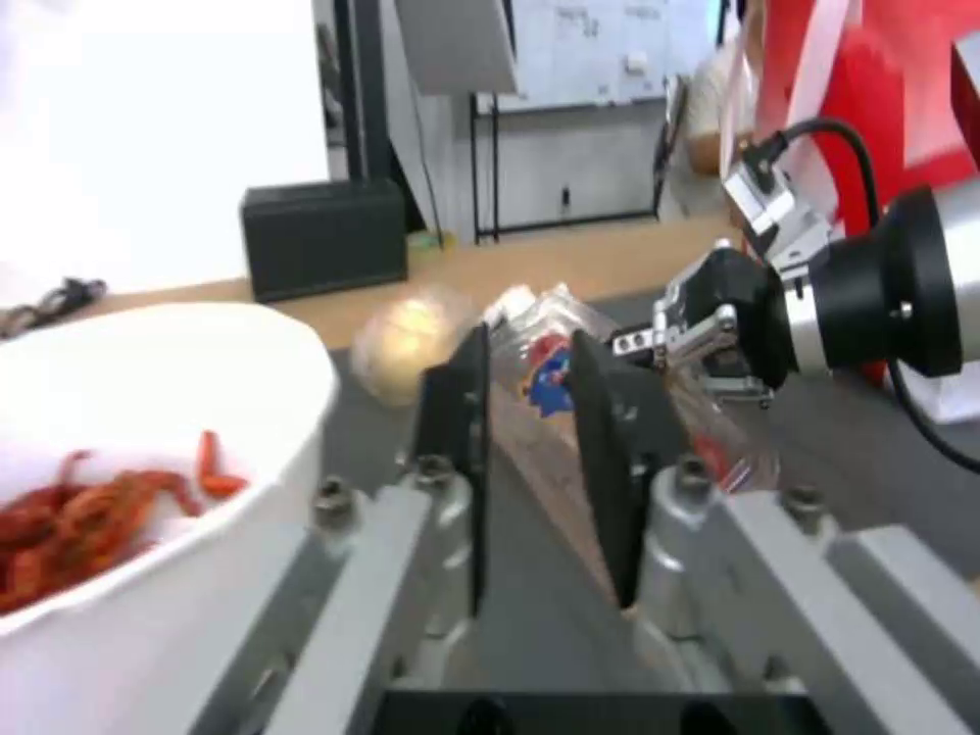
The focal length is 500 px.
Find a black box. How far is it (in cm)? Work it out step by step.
Position in the image: (317, 238)
Edge pixels: (245, 246), (404, 234)
Span in pixels = sqrt((404 - 245)**2 + (246 - 234)**2) = 159 px
Actual span ~ 19.6 cm
Distance from the camera = focal length * actual span / span in pixels = 500 * 19.6 / 159 = 61.6 cm
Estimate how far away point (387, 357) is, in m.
0.41
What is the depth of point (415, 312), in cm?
43.1
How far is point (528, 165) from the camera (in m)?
3.27
